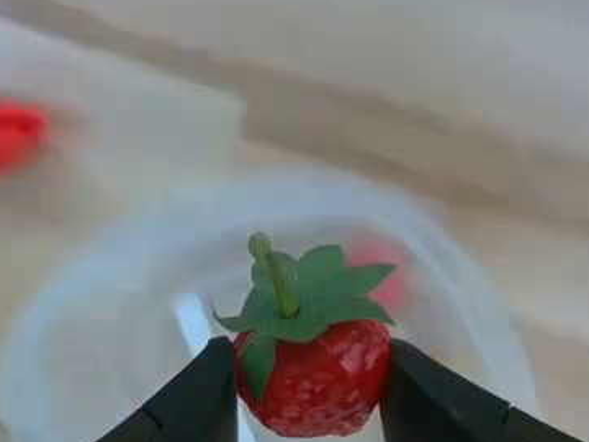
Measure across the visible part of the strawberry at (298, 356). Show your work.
Physical span ≈ 3.7 cm
Opposite edges: (285, 436), (318, 247)
Span in the image = √((318 − 285)² + (436 − 247)²) = 192 px
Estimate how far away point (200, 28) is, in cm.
18.6
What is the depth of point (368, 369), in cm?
9.4
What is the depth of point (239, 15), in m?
0.182
